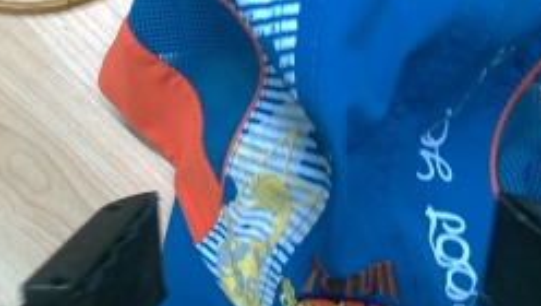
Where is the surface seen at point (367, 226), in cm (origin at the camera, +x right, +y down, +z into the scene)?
(2.7, 2.0, 12.8)

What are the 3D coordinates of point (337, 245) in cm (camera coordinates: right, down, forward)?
(1.8, 2.5, 12.6)

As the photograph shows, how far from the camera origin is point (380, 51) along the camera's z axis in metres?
0.114

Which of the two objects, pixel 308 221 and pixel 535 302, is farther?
pixel 308 221

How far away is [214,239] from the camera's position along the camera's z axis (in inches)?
6.93

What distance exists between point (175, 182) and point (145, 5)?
0.070 meters

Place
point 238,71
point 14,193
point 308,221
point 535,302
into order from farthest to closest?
point 14,193
point 238,71
point 308,221
point 535,302

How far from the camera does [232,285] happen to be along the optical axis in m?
0.169

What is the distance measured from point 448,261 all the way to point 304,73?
70 mm

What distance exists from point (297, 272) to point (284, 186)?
0.026 m

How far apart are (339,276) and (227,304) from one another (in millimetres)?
58

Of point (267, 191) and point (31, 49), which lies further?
point (31, 49)

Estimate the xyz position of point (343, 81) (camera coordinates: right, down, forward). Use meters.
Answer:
(0.017, -0.016, 0.112)

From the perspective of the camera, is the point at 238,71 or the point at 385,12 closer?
the point at 385,12

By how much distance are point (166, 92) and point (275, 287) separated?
0.090 m

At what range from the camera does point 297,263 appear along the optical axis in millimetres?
142

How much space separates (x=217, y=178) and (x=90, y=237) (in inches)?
3.71

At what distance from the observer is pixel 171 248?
0.628 feet

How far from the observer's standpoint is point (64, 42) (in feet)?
0.770

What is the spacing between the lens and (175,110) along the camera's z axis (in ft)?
0.638

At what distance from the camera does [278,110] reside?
0.470ft

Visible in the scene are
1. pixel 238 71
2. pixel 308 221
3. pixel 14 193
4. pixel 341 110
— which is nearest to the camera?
pixel 341 110

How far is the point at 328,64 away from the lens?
4.39 inches
